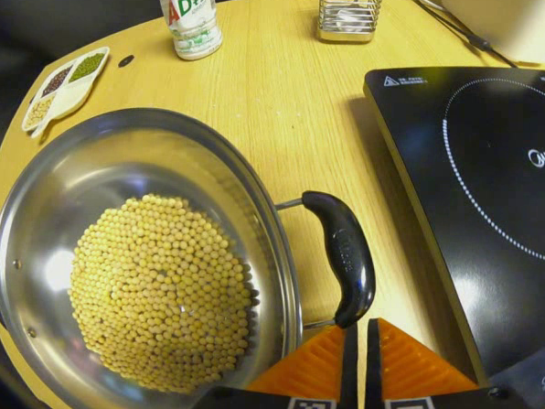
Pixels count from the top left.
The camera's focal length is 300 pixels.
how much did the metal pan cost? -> Can't tell the pan's price from a photo.
From this vantage point, how far off is the spot at 513,5 in centimetres? Number only. -> 18.8
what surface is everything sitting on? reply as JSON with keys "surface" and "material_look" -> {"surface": "table", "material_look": "light wood"}
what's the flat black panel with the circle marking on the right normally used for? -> heating pots and pans
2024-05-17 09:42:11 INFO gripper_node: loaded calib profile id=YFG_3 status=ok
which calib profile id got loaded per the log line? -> YFG_3
How far would I have to move to get from the wooden table at 289,93 to the spot at 513,5 in a straight line in centimetres? Number only. -> 32.4
